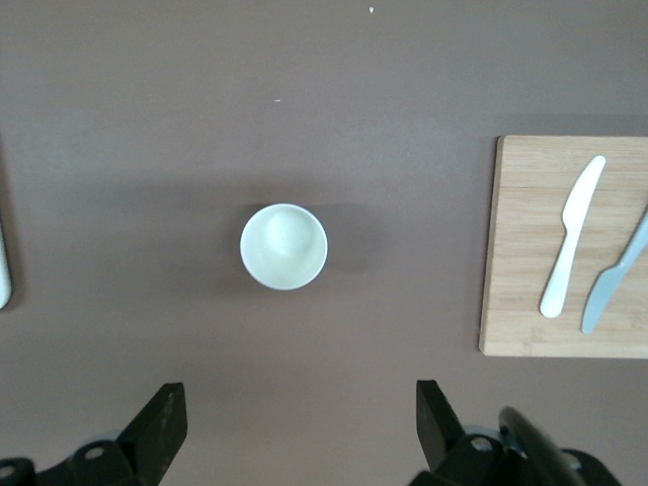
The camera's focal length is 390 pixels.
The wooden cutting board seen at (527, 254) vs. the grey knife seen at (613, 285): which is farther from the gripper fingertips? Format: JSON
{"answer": "grey knife"}
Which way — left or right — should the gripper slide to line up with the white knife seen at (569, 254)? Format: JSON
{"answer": "right"}
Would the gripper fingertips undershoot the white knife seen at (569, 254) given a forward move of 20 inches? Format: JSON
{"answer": false}
